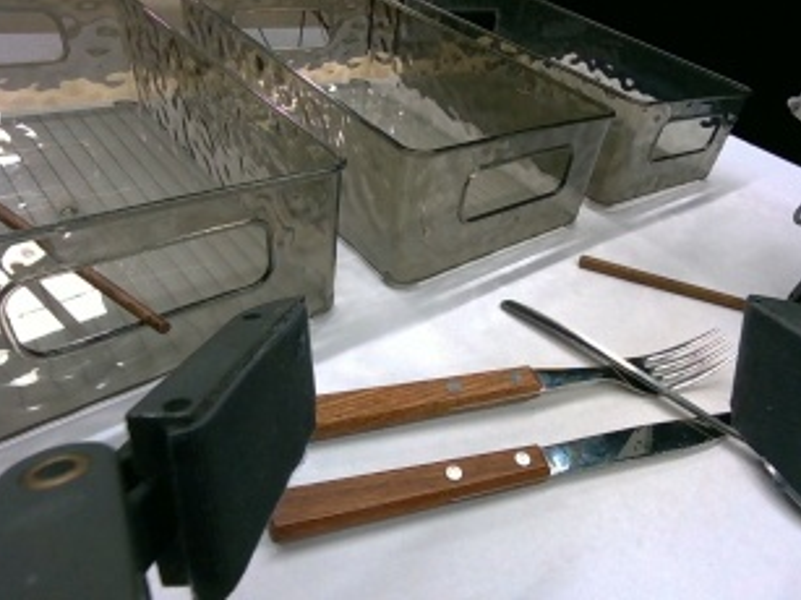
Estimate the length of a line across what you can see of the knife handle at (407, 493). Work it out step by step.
Real span ~ 1.5 cm
Endpoints: (402, 467), (411, 513)
Span in the image = sqrt((411 - 402)**2 + (513 - 467)**2) = 47 px
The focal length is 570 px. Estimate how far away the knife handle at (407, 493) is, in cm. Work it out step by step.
Distance from the camera = focal length * real span / span in the image = 570 * 1.5 / 47 = 18.2 cm
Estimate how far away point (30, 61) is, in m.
0.342
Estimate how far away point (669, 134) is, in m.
0.389
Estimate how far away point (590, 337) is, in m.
0.287
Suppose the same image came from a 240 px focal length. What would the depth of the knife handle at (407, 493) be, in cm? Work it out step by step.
Distance from the camera = focal length * real span / span in the image = 240 * 1.5 / 47 = 7.7 cm
